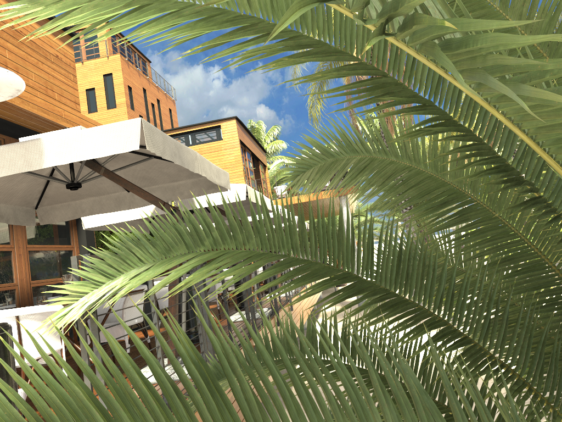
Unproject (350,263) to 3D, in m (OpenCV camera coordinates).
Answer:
(0.25, 0.22, 1.75)

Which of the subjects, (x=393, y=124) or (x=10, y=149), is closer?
(x=393, y=124)

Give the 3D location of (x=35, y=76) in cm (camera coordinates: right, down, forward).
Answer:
(-332, -169, 660)

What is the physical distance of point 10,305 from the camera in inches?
220

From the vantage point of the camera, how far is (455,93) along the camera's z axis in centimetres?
143

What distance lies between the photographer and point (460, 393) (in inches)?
43.9

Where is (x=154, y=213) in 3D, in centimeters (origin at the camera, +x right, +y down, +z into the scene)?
(-172, 16, 663)

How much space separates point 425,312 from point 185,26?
117cm

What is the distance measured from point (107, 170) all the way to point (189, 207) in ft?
7.24

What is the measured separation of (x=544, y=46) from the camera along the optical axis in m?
1.72

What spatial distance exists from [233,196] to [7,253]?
2.77m

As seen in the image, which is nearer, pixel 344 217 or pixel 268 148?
pixel 344 217

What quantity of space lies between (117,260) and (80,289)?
223 millimetres

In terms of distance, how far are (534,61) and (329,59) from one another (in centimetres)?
103

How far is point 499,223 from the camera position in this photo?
2.01m

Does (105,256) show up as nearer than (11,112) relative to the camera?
Yes

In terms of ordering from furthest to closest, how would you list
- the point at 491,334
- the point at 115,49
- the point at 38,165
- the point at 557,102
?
the point at 115,49
the point at 38,165
the point at 491,334
the point at 557,102

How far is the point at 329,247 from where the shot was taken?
1.80 metres

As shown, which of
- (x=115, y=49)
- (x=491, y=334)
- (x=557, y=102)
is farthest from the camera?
(x=115, y=49)

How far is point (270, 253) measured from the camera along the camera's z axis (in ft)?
6.03

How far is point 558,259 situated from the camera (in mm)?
1850

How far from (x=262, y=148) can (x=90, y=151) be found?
2446 cm

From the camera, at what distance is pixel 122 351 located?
96cm
